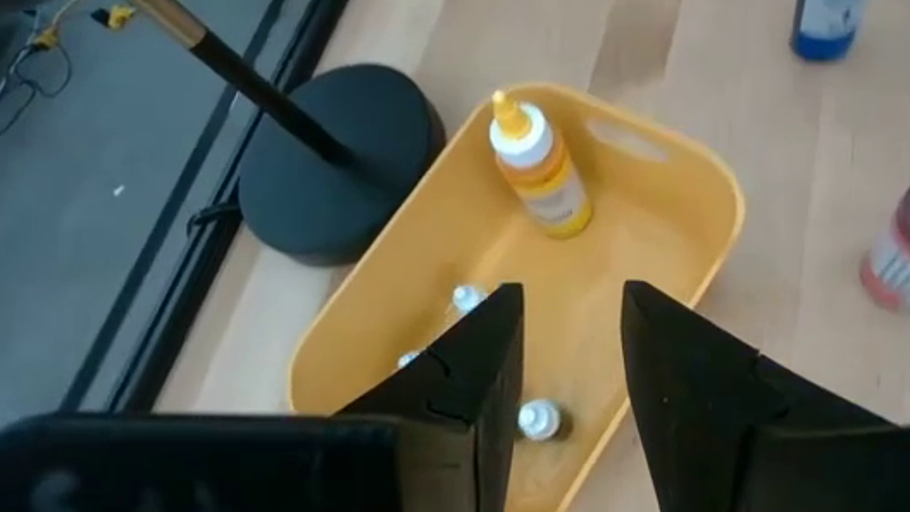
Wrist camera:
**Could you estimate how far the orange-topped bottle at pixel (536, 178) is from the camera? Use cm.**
26.8 centimeters

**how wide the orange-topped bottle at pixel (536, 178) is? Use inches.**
1.3 inches

